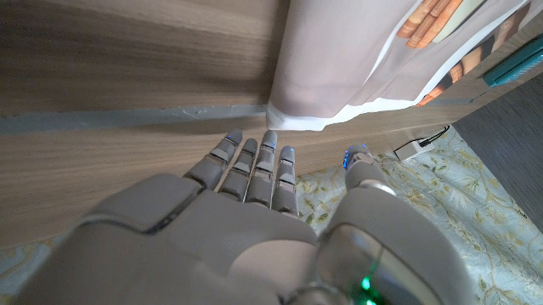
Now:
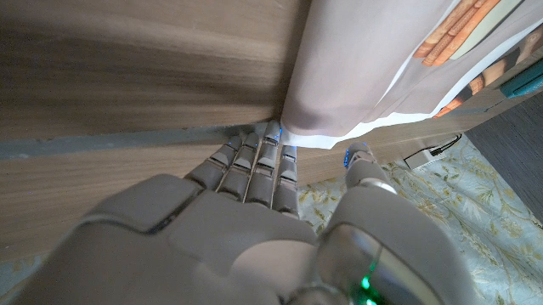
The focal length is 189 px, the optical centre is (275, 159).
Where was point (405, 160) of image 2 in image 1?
[395, 151]
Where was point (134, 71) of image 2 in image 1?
[101, 41]
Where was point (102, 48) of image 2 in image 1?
[61, 12]
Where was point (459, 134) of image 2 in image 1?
[446, 126]
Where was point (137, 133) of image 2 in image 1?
[111, 112]
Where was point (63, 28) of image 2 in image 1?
out of view
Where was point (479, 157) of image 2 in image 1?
[466, 148]
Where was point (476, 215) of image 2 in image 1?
[462, 204]
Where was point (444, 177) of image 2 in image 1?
[433, 169]
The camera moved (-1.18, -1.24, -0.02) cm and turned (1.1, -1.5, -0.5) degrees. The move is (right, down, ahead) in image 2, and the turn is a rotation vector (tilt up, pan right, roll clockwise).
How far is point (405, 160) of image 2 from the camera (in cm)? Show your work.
Match in image 1: (395, 151)
Lens distortion: small
Corrected for the turn = (395, 151) rotated by (-1.1, 1.5, 0.5) degrees = (402, 156)
Parallax in y = 156 - 160 = -4 px, too small to triangulate
Depth ≈ 73.0 cm
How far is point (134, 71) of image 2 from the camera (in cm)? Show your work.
Match in image 1: (101, 41)
Lens distortion: small, but non-square pixels can throw off triangulation
Depth ≈ 10.4 cm
